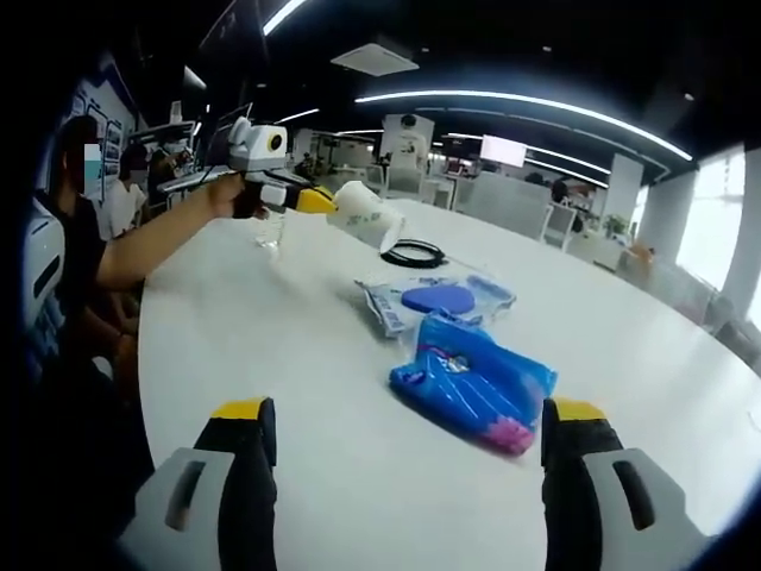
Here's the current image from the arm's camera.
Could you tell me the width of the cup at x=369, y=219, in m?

approx. 0.055 m

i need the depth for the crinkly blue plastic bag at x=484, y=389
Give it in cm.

approx. 18.6 cm

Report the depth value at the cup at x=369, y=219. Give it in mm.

approx. 285 mm

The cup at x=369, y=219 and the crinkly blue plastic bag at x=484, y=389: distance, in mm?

approx. 218 mm

